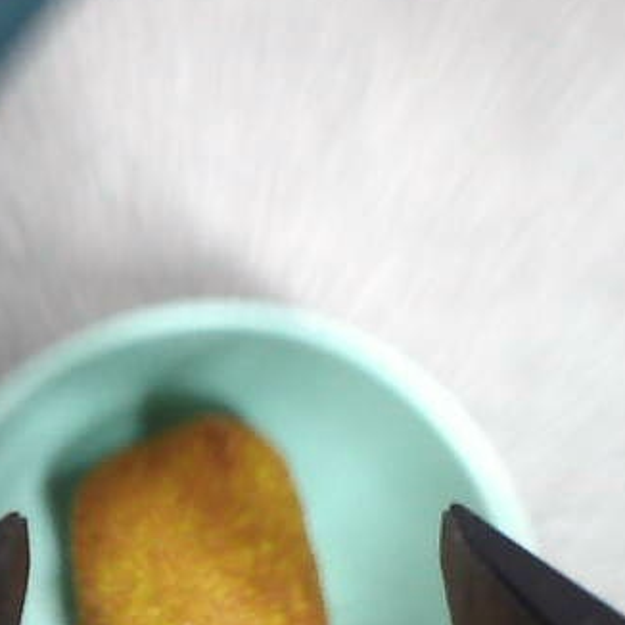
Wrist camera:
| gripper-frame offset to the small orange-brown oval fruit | 0.008 metres left / 0.035 metres down / 0.032 metres forward |
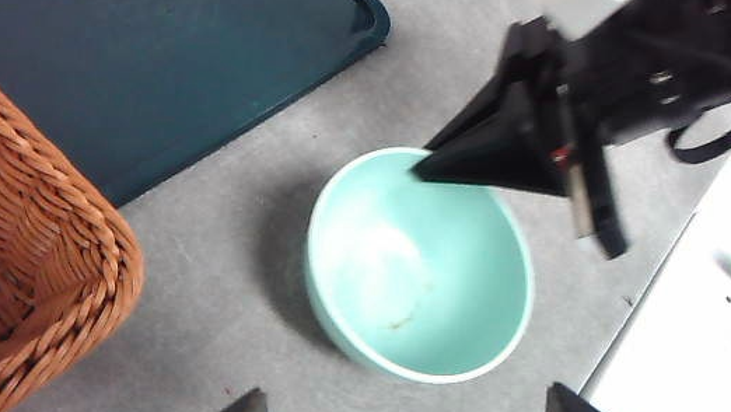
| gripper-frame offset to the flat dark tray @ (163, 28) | 0.143 metres left / 0.062 metres up / 0.285 metres forward |
